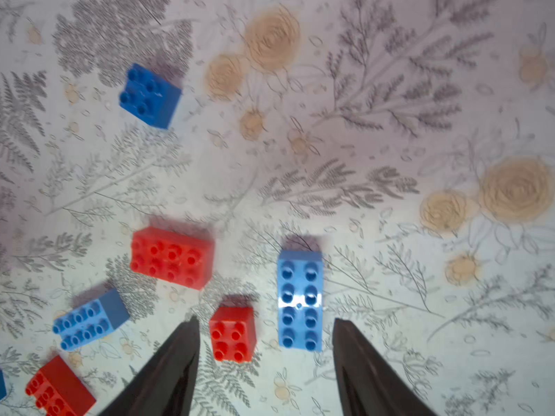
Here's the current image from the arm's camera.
depth of the surface at (x=237, y=15)	160 mm
measured depth of the surface at (x=434, y=319)	172 mm
camera-nearest of the surface at (x=291, y=175) and the surface at (x=98, y=271)	the surface at (x=291, y=175)
lens-to-surface at (x=180, y=378) distance	76 mm
the surface at (x=207, y=253) camera range	179 mm
estimated depth of the surface at (x=112, y=52)	179 mm
